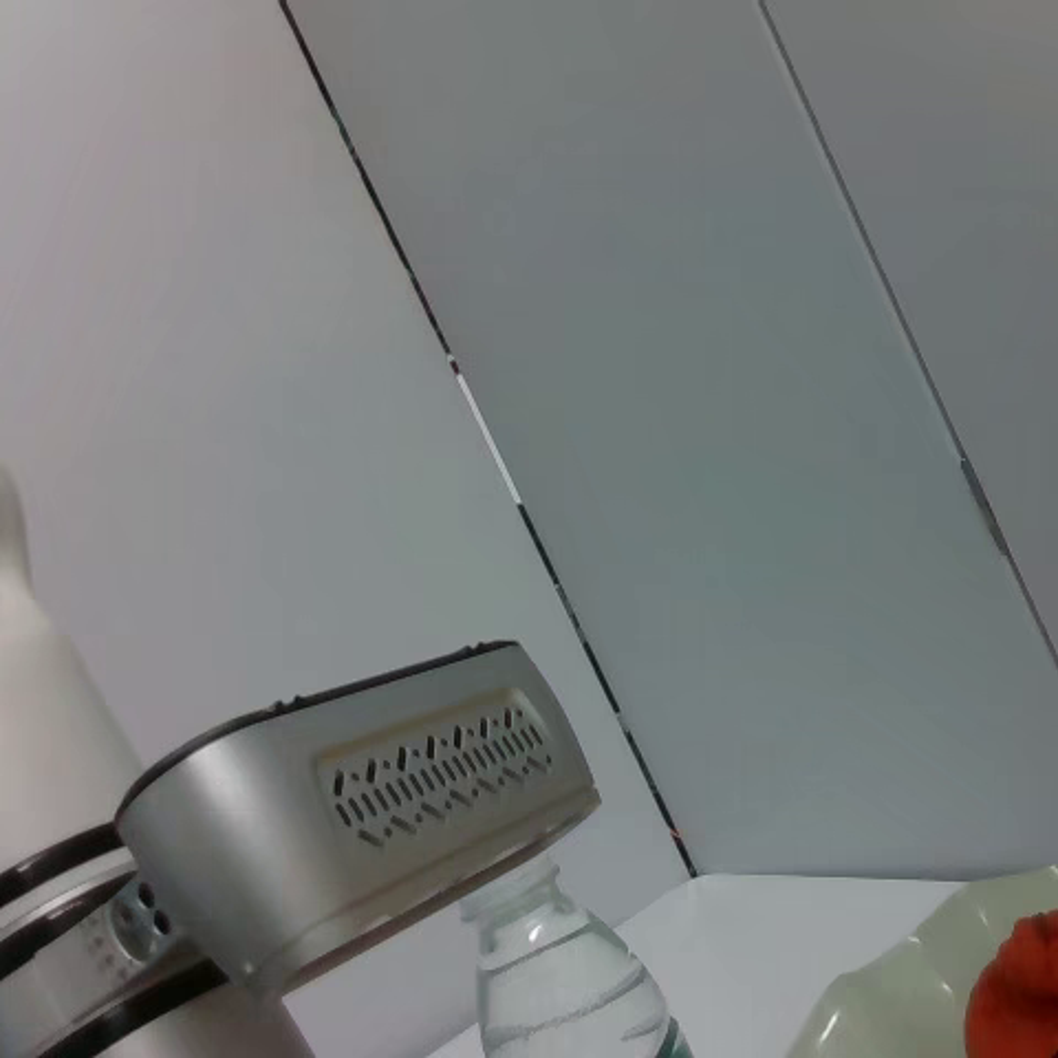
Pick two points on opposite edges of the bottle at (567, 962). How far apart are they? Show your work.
Actual size ≈ 4.9 cm
Edges: (478, 977), (632, 952)
Size in pixels = √((632 − 478)² + (977 − 952)²) = 156 px
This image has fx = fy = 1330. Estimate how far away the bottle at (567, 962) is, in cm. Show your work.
Distance from the camera = focal length × actual size / size in pixels = 1330 × 4.9 / 156 = 41.8 cm
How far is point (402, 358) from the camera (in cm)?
91.6
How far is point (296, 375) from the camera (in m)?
0.879
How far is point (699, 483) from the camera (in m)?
0.771
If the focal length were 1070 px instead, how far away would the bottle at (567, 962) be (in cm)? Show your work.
Distance from the camera = focal length × actual size / size in pixels = 1070 × 4.9 / 156 = 33.6 cm
